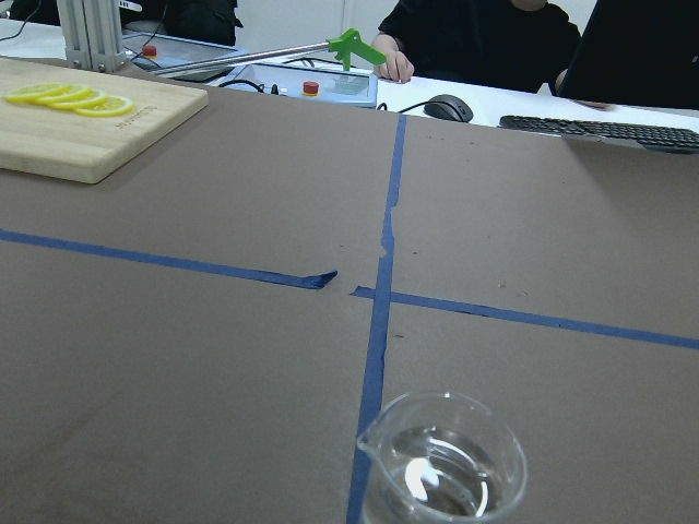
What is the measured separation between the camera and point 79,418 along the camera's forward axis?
0.736 ft

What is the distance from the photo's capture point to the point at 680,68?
2.273 feet

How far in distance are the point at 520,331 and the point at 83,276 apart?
270 mm

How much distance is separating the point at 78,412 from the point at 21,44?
1.219m

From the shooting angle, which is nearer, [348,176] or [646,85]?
[348,176]

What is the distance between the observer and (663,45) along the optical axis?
664mm

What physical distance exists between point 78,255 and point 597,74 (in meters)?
0.663

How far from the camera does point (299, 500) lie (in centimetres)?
20.5

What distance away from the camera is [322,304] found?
1.027ft

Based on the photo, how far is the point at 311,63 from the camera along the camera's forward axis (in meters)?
1.144

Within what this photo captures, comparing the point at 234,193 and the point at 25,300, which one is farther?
the point at 234,193

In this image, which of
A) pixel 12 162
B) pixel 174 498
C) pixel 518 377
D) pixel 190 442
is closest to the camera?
pixel 174 498

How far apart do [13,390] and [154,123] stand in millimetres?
317

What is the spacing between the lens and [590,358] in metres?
0.299

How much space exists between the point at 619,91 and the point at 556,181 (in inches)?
10.92

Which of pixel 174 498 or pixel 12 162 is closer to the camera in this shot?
pixel 174 498

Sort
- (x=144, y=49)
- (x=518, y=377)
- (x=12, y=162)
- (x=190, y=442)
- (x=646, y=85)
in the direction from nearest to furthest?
(x=190, y=442) → (x=518, y=377) → (x=12, y=162) → (x=646, y=85) → (x=144, y=49)

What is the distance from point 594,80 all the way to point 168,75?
0.707 m

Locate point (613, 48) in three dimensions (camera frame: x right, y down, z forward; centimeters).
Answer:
(34.1, -27.5, 65.5)

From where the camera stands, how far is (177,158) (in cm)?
46.4

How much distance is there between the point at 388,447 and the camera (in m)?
0.231

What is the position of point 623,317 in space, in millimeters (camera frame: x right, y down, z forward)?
(182, 38, 338)

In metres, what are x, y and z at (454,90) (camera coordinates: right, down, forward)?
(0.250, -0.410, 1.215)
